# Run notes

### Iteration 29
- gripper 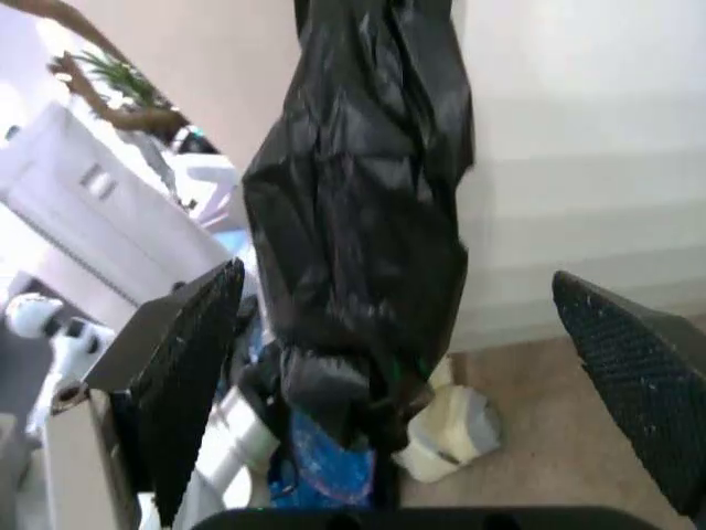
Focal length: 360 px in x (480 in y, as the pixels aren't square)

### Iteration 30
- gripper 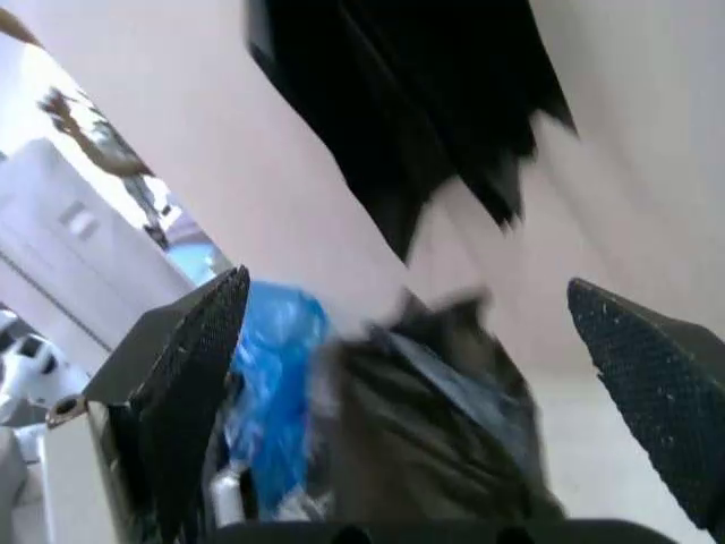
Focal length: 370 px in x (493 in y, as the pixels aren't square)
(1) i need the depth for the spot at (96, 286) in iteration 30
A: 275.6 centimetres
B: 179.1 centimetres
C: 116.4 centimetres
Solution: C
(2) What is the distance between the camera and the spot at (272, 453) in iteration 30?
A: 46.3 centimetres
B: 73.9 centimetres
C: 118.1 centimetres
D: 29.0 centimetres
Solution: B
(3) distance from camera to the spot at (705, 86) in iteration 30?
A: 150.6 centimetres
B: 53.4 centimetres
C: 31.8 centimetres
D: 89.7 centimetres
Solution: C
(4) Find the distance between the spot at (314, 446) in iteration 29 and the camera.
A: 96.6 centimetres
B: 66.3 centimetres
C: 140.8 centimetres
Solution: B
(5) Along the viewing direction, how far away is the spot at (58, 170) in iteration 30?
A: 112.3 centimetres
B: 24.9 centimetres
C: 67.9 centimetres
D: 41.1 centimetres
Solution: A
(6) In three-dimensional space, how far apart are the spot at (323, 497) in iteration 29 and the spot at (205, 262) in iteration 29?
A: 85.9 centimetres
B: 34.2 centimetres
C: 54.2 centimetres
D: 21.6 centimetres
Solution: A
